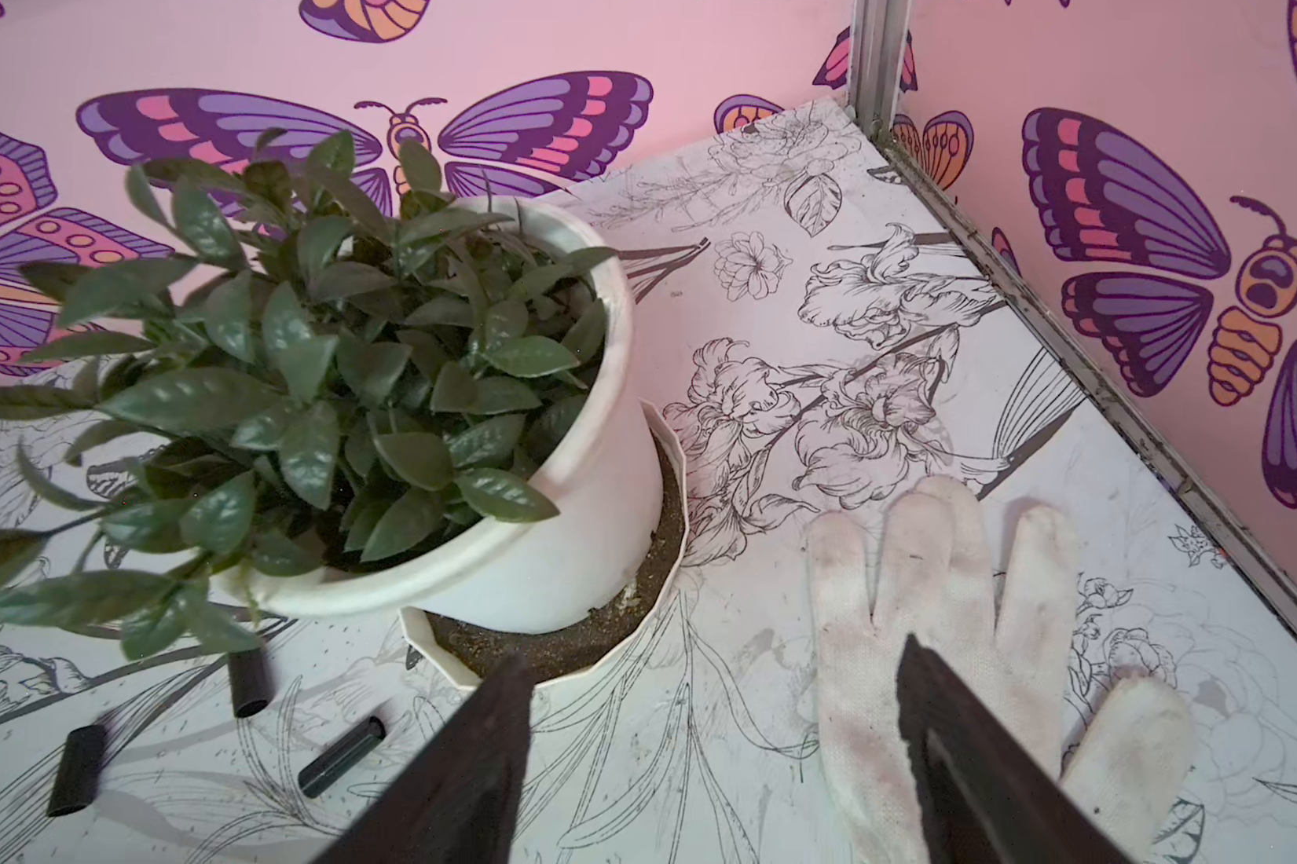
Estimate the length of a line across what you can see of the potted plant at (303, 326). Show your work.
Physical size: about 12.3 cm
Opposite edges: (293, 166), (322, 615)
Apparent size = sqrt((322 - 293)^2 + (615 - 166)^2) = 450 px
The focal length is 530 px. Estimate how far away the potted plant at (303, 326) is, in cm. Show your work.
Depth = focal length * physical size / apparent size = 530 * 12.3 / 450 = 14.5 cm
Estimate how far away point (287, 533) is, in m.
0.151
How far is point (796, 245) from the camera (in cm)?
39.4
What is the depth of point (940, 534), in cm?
26.5
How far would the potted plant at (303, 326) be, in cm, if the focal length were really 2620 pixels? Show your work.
Depth = focal length * physical size / apparent size = 2620 * 12.3 / 450 = 71.6 cm
